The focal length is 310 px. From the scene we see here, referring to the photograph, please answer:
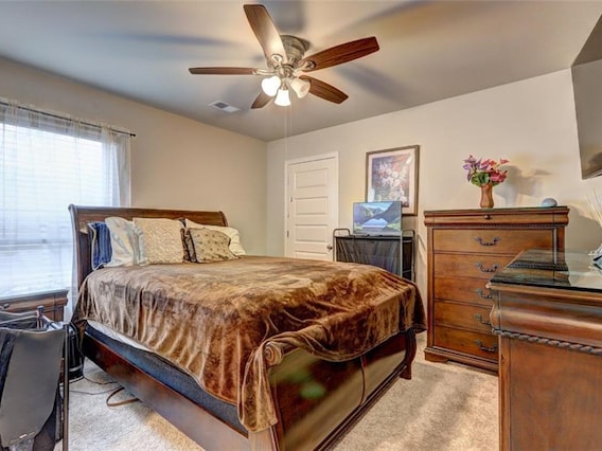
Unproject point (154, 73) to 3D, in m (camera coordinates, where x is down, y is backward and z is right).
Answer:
(-1.40, -2.77, -1.36)

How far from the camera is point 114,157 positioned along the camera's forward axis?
317cm

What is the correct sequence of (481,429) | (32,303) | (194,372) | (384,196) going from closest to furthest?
(194,372), (481,429), (32,303), (384,196)

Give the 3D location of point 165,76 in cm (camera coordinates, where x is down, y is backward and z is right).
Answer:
(-140, -284, -128)

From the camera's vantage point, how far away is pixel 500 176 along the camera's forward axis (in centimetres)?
282

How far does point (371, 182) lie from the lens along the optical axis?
13.2ft

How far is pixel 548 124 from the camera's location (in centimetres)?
292

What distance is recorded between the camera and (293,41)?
222 cm

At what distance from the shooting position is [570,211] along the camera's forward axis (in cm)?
280

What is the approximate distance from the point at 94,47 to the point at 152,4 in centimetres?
80

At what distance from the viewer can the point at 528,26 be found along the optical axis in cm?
220

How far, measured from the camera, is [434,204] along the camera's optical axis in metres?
3.56

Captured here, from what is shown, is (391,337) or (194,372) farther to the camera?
(391,337)

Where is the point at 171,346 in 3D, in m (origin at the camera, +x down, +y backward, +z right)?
(0.63, -1.58, -0.68)

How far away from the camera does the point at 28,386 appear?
1246mm

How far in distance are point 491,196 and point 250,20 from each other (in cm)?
248

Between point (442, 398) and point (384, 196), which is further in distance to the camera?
point (384, 196)

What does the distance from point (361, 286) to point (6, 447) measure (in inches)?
74.7

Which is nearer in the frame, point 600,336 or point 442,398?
point 600,336

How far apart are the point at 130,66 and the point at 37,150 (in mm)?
1124

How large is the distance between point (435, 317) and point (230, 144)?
3.50 metres

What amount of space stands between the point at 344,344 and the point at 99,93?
3412 mm

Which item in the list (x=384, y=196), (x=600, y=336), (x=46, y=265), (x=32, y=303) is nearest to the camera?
(x=600, y=336)
